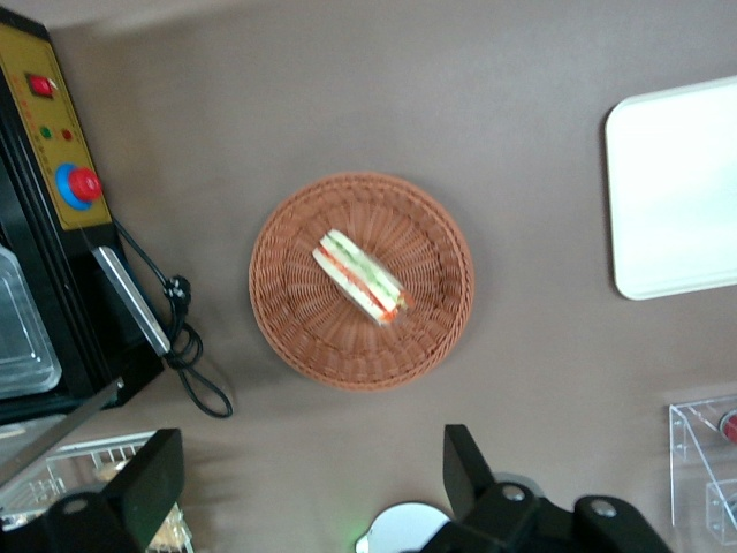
(1) Length of the straight line joining the spot at [150, 376] and the spot at [603, 43] in centimetres? No need to be exact. Number only.
Solution: 75
(2) Give an estimate of the distance between the spot at [560, 104] and the spot at [607, 33]. [centimetres] No need to be exact. Number only.
Solution: 10
(3) Can you tell how far the spot at [607, 33] is from the camera in centimetres? No need to be exact. Number only.
Solution: 55
(4) Which is closer: the spot at [603, 43], the spot at [454, 406]?
Solution: spot at [603, 43]
(5) Please report the distance between the lens and the spot at [706, 399]. [centimetres] No need to be exact. Number only.
Solution: 65
(6) I need to know: is the spot at [150, 376] over 30 cm from the camera? (yes/no)
Solution: Yes.
(7) how far is the spot at [100, 201] from the spot at [706, 399] in real life
[centimetres] No need to be exact. Number only.
Solution: 90
